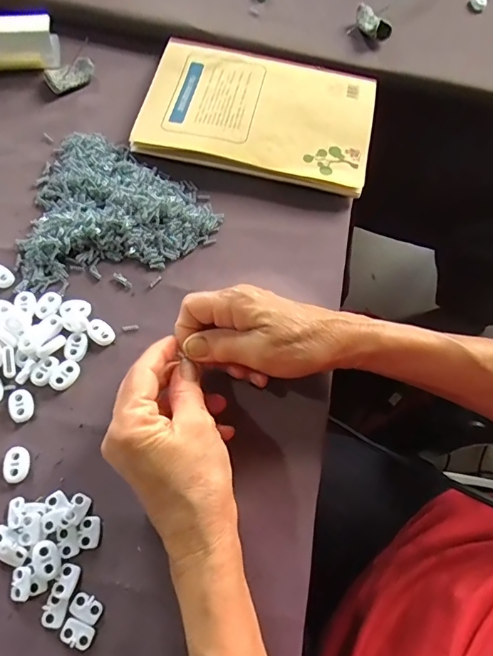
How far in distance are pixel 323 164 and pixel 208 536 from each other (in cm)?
31.6

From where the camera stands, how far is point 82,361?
33.1 centimetres

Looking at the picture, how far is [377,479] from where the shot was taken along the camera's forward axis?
428 mm

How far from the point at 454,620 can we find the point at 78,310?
0.32 metres

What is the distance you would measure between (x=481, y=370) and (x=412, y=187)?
15.87 inches

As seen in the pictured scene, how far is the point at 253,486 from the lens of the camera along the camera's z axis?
29.9cm

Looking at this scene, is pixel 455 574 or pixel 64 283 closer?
pixel 455 574

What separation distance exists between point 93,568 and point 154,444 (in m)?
0.10

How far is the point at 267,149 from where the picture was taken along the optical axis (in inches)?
15.79

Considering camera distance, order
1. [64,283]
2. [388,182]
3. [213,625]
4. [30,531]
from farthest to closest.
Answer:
[388,182] > [64,283] > [30,531] > [213,625]

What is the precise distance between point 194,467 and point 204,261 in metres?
0.18

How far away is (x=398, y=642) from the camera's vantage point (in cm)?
29.2

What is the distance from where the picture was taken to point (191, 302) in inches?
11.86

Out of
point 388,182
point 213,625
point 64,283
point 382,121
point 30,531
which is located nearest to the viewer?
point 213,625

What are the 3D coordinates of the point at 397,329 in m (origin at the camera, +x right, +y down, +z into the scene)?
(0.098, 0.001, 0.297)

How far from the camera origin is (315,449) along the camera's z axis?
0.32 meters

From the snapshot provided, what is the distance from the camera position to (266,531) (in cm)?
29.1

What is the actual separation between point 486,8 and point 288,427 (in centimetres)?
52.7

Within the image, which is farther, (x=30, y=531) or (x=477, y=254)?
(x=477, y=254)

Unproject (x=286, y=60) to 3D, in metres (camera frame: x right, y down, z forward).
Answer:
(0.040, -0.265, 0.454)

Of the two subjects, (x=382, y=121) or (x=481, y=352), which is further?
(x=382, y=121)

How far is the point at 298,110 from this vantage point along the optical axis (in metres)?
0.42

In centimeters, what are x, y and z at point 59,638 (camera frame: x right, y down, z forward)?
(-10.8, 18.0, 26.5)
